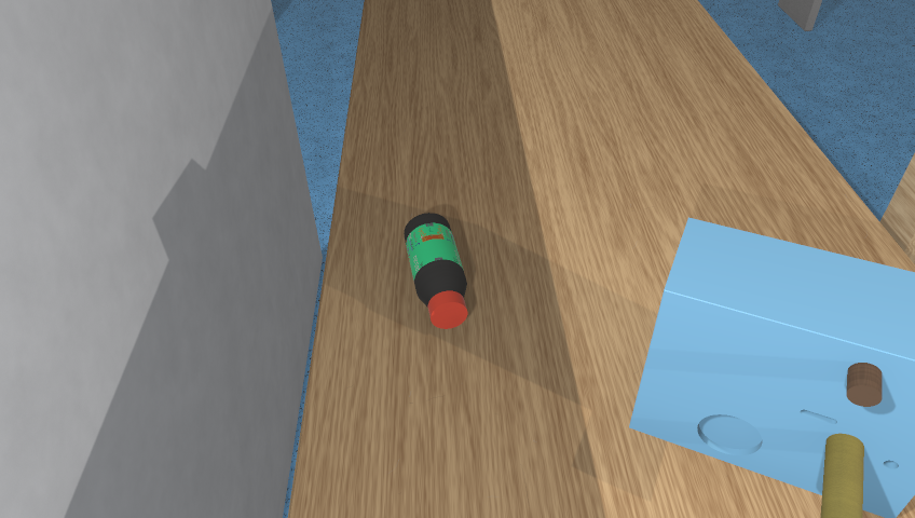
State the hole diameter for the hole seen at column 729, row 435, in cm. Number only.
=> 4
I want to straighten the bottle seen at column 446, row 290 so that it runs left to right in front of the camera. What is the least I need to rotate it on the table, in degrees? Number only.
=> 79
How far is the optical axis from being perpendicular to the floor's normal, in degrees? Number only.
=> 42
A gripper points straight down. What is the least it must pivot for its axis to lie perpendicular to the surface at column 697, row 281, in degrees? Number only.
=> 0
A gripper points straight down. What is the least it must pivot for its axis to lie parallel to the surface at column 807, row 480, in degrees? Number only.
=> 0
